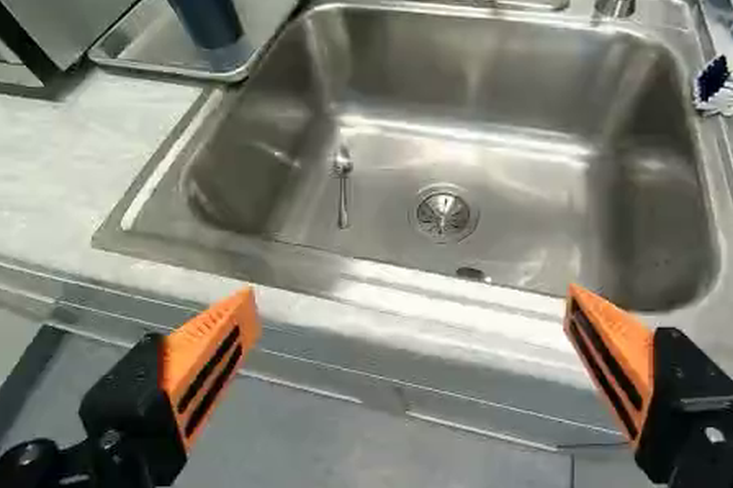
**Panning which way, left or right, would bring the brush at (728, 85) through the centre of the view before it exits?**
right

**Does the right half of the photo contain less or more of the brush at (728, 85) than the left half?**
more

